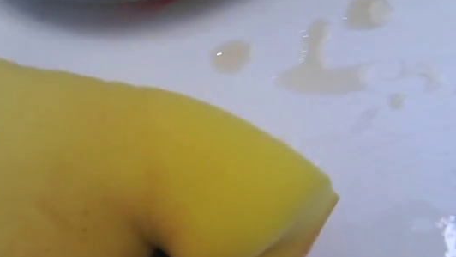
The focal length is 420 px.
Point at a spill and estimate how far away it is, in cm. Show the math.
Pixel: (231, 57)
Opposite edges: (211, 57), (249, 57)
Span in the image = 249 - 211 = 38 px
Real span ~ 1.6 cm
Depth = focal length * real span / span in the image = 420 * 1.6 / 38 = 17.7 cm
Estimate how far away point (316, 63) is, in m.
0.167
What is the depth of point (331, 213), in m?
0.158
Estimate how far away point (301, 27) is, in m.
0.170
